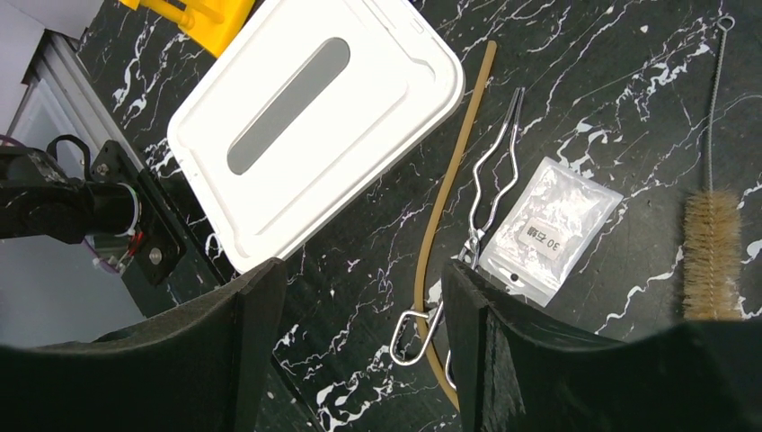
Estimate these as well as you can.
**Question:** Estimate the straight-line distance from the gripper tips to the white packet.
(A) 9.0 centimeters
(B) 4.2 centimeters
(C) 41.6 centimeters
(D) 19.4 centimeters
**Answer:** D

**Question:** lateral offset of the white lid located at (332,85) from the gripper fingers?
(A) right by 3.4 centimeters
(B) left by 3.4 centimeters
**Answer:** B

**Question:** How far left or right of the fingertips is the brown bristle brush located at (713,220)?
(A) right by 21.0 centimeters
(B) left by 21.0 centimeters
**Answer:** A

**Question:** gripper pushed 3 centimeters where it points... still short of the brown bristle brush located at (713,220)?
(A) No
(B) Yes
**Answer:** B

**Question:** Let me know the depth of the white lid.
(A) 34.9 centimeters
(B) 49.6 centimeters
**Answer:** A

